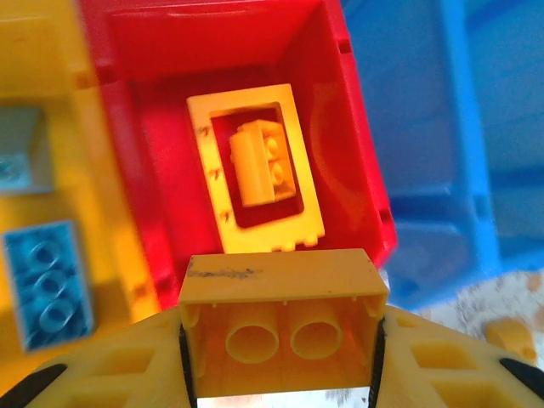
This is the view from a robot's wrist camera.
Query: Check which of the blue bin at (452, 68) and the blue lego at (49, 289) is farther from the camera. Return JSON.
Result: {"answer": "blue lego"}
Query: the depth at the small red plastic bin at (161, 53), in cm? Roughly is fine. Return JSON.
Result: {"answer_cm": 17}
